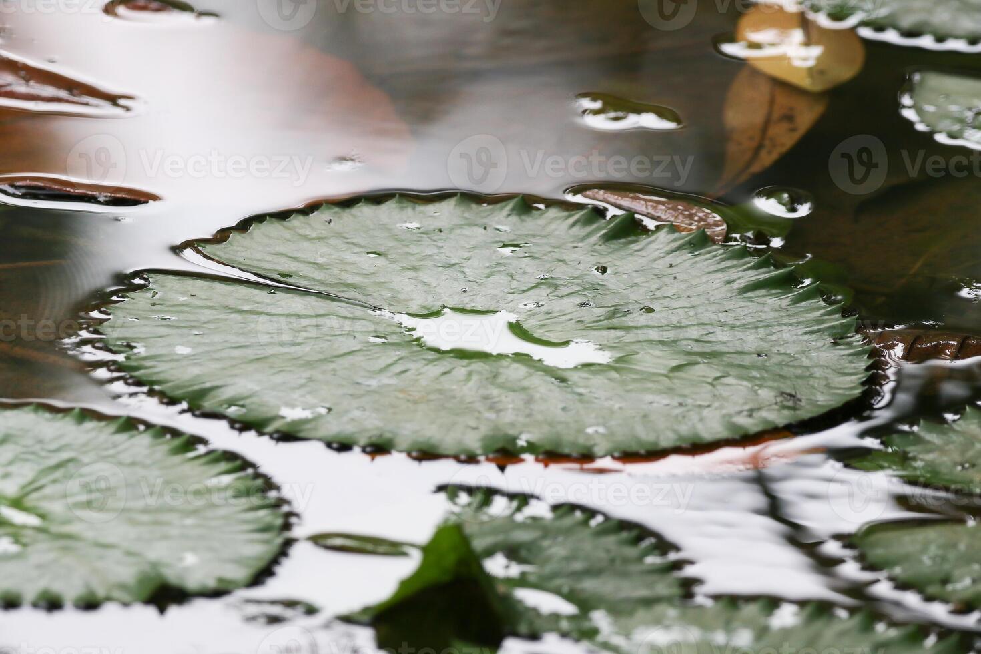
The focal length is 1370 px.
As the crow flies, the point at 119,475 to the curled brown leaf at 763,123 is 329 millimeters.
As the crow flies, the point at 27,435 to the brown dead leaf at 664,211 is 255 millimeters.
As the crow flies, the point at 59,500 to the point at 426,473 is 105 millimeters.
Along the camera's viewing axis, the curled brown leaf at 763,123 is 594 millimeters out.
